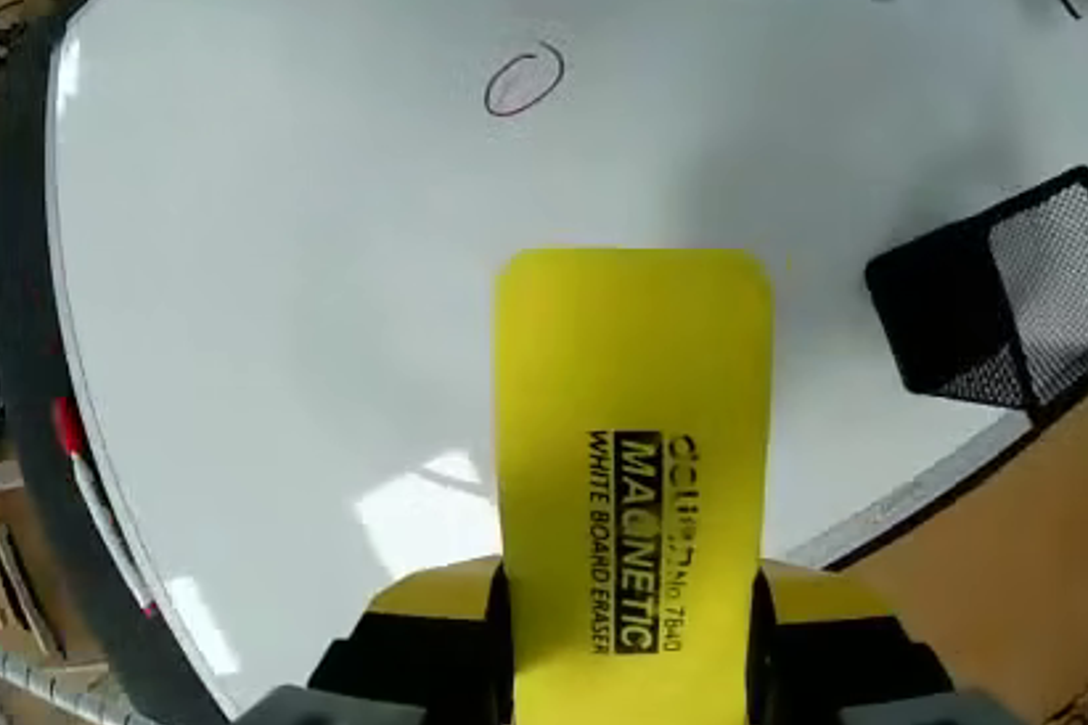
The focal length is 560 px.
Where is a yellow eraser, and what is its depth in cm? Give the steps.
Position in the image: (631, 353)
Opposite edges: (501, 505), (761, 505)
Size in the image = 761 - 501 = 260 px
Actual size ≈ 4.6 cm
Depth = focal length × actual size / size in the image = 560 × 4.6 / 260 = 9.9 cm
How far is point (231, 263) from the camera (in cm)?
24.0
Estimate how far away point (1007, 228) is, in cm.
25.1
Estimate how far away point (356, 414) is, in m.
0.241
